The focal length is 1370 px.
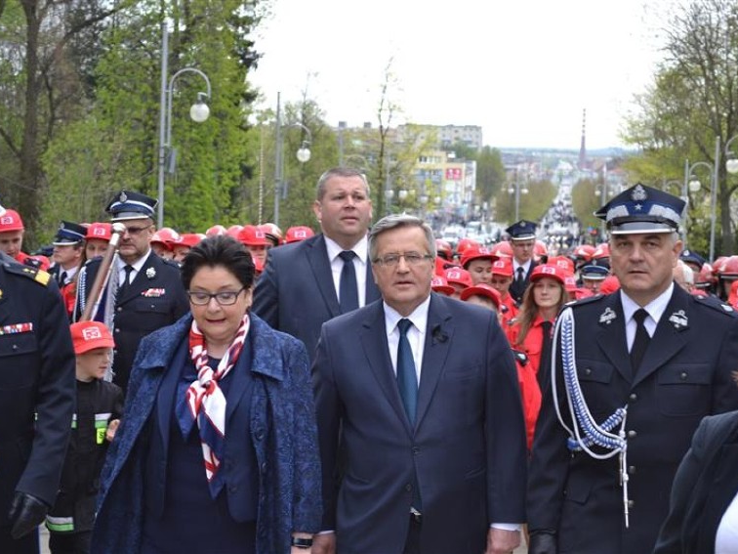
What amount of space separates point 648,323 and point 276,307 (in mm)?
2639

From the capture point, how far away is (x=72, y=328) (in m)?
8.65

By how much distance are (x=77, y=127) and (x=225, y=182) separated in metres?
8.53

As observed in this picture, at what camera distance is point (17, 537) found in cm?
609

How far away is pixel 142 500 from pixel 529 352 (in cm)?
502

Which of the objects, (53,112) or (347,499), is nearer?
(347,499)

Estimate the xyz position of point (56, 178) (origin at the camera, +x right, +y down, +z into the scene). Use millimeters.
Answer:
(-7065, -2227, 30859)

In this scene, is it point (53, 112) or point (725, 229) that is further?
point (725, 229)

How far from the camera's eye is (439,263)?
53.0 ft

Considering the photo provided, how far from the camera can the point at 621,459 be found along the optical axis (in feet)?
18.0

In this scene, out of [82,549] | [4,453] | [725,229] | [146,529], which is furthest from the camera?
[725,229]

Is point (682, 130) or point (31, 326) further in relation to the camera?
point (682, 130)

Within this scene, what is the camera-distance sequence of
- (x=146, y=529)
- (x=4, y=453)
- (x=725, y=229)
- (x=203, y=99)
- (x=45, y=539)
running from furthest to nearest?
1. (x=725, y=229)
2. (x=203, y=99)
3. (x=45, y=539)
4. (x=4, y=453)
5. (x=146, y=529)

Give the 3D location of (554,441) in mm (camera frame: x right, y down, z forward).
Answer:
(773, 682, 5678)

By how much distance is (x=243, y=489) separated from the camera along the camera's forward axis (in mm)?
5161

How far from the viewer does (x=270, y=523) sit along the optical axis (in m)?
5.19

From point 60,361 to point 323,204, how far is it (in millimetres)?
1918

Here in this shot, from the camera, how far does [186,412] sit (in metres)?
5.16

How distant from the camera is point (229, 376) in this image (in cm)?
528

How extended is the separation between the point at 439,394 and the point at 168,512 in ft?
4.04

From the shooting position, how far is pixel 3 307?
639cm

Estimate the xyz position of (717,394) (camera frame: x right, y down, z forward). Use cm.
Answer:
(140, 47, 548)

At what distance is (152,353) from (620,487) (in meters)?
1.95
